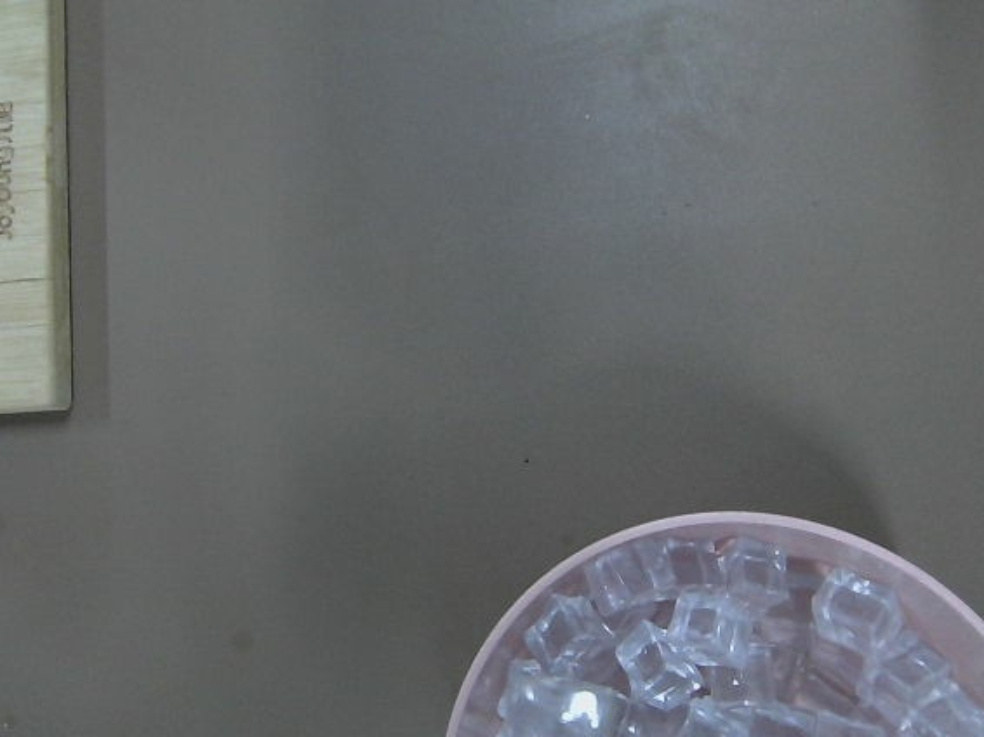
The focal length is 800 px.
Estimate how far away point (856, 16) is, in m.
0.363
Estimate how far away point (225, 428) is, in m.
0.396
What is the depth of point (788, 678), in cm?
32.3
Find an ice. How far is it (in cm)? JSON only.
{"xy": [664, 678], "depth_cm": 30.9}
